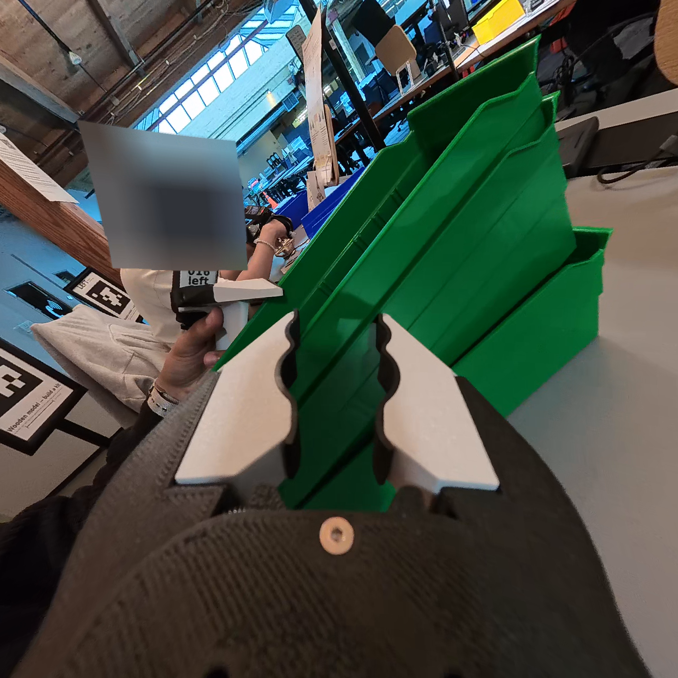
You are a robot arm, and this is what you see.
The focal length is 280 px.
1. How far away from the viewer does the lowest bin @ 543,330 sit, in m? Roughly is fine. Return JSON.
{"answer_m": 0.20}
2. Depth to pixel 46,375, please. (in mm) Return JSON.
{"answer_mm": 703}
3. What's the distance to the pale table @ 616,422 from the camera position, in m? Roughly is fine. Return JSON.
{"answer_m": 0.20}
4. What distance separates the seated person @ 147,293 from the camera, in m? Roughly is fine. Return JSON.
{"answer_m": 0.84}
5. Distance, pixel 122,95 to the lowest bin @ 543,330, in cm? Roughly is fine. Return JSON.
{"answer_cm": 678}
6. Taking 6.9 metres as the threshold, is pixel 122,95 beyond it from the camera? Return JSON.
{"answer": false}
